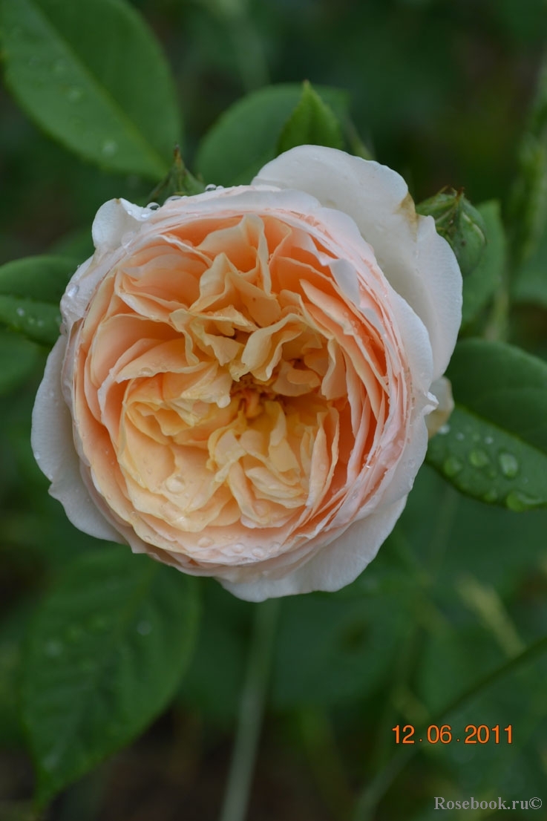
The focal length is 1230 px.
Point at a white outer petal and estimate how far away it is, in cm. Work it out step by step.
Position in the image: (384, 232)
Endpoints: (306, 145), (460, 321)
Span in the image = sqrt((460 - 306)^2 + (321 - 145)^2) = 234 px
Real span: about 4.4 cm
Distance from the camera = focal length * real span / span in the image = 1230 * 4.4 / 234 = 23.1 cm
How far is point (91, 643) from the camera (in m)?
0.302
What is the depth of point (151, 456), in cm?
24.2
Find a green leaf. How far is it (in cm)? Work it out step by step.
Position in the image: (103, 659)
Endpoints: (37, 799), (151, 560)
Span in the image = sqrt((151 - 37)^2 + (799 - 560)^2) = 265 px
Real span: about 6.5 cm
Distance from the camera = focal length * real span / span in the image = 1230 * 6.5 / 265 = 30.2 cm
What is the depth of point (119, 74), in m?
0.299
